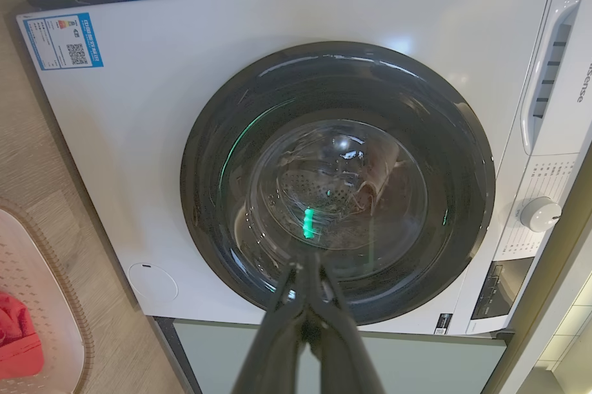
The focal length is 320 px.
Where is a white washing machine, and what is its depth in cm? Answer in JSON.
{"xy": [358, 131], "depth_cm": 44.8}
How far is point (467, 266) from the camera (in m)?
0.515
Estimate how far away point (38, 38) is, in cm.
42.8
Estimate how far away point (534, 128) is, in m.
0.405
